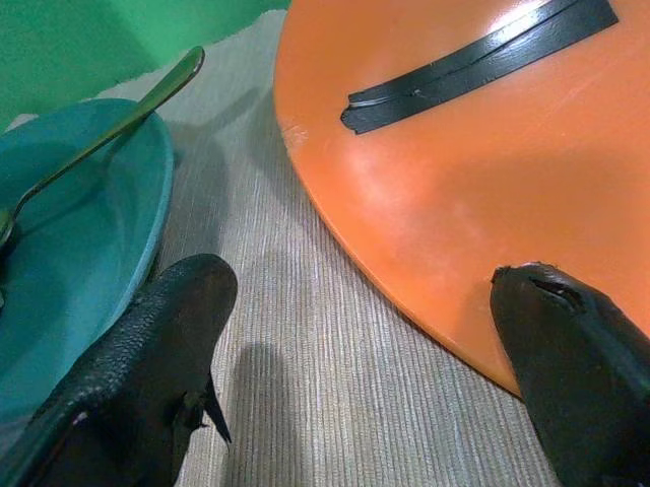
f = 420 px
Operator: please estimate depth for point (x=149, y=29)
(A) 2 inches
(B) 11 inches
(C) 4 inches
(D) 6 inches
Robot: B
Operator: How far into the scene is point (x=202, y=450), counting from the camera?
(A) 1 inch
(B) 9 inches
(C) 2 inches
(D) 4 inches
Robot: D
Operator: Say the depth of point (x=597, y=154).
(A) 4 inches
(B) 8 inches
(C) 2 inches
Robot: A
Operator: Tell me the distance from the viewpoint to point (x=108, y=172).
(A) 7 inches
(B) 5 inches
Robot: A
Operator: Estimate how far from the lens point (x=245, y=299) is. Roughly is fine.
Robot: 5 inches
Operator: distance from point (x=149, y=29) to point (x=108, y=172)?
(A) 9 inches
(B) 15 inches
(C) 6 inches
Robot: C
